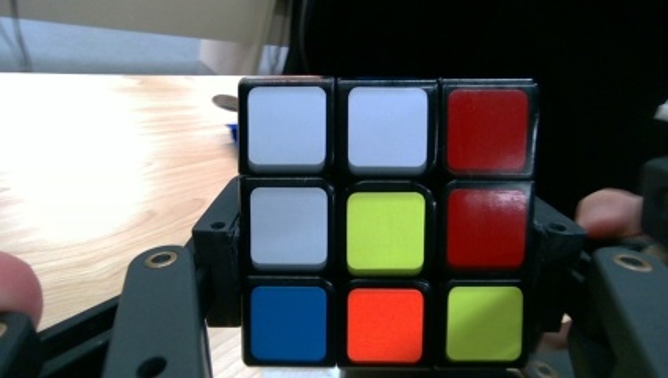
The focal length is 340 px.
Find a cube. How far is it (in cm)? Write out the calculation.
Location: (386, 229)
Edge pixels: (385, 192), (385, 274)
Apparent size = 274 − 192 = 82 px
True size ≈ 1.8 cm
Distance from the camera = focal length × true size / apparent size = 340 × 1.8 / 82 = 7.5 cm
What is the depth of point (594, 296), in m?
0.066
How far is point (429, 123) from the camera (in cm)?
6.9
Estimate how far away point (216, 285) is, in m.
0.077
